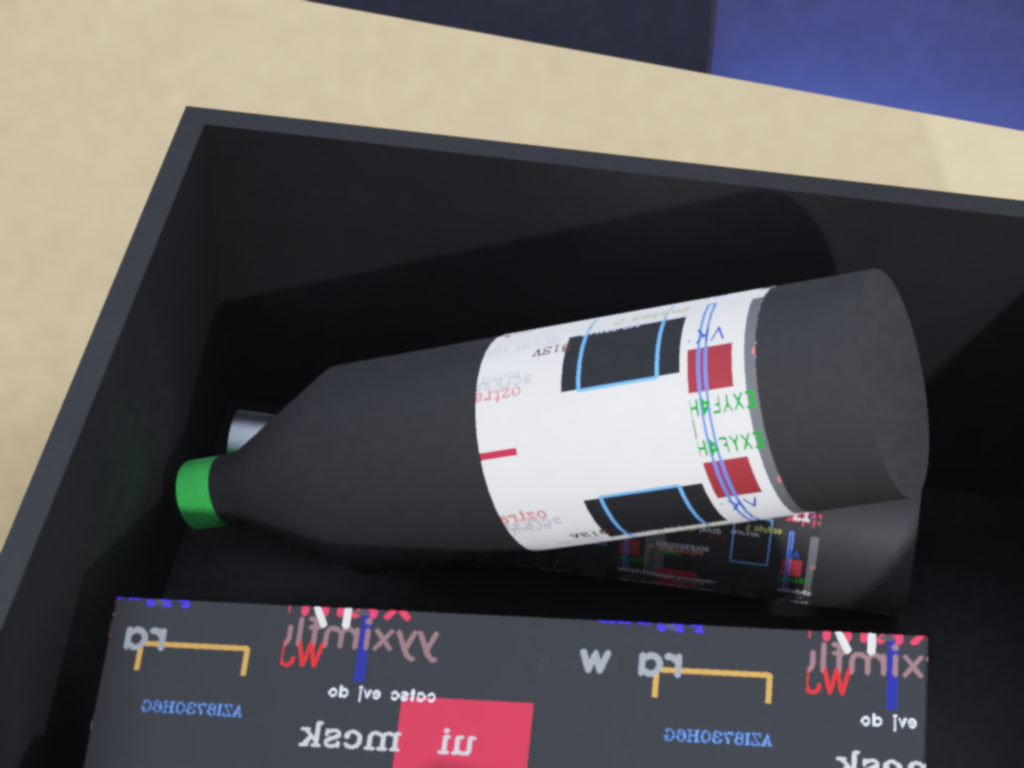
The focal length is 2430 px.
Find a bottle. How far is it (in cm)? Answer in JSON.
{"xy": [590, 431], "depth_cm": 92.3}
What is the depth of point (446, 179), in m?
1.044
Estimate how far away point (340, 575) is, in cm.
108.3
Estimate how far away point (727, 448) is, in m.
0.904
